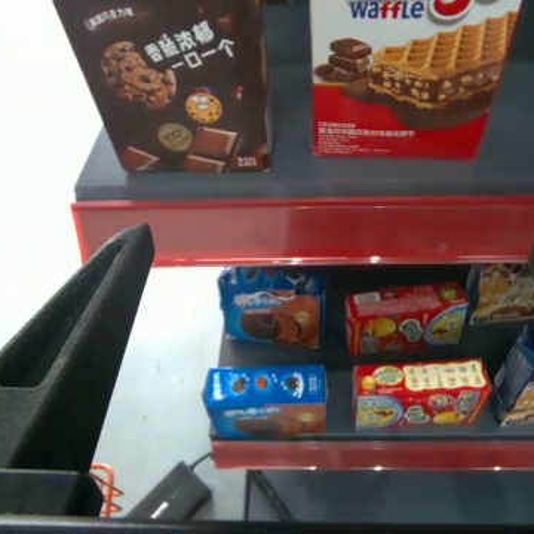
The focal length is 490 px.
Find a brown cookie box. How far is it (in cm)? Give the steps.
Pixel: (169, 54)
Endpoints: (89, 86), (267, 86)
Apparent span = 267 − 89 = 178 px
Real span ≈ 8.9 cm
Depth = focal length × real span / apparent span = 490 × 8.9 / 178 = 24.5 cm
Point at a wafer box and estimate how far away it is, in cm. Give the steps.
Pixel: (410, 54)
Endpoints: (313, 79), (499, 79)
Apparent span = 499 − 313 = 186 px
Real span ≈ 9.3 cm
Depth = focal length × real span / apparent span = 490 × 9.3 / 186 = 24.5 cm
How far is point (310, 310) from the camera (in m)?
0.60
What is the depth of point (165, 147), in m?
0.27
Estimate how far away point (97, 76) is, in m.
0.24
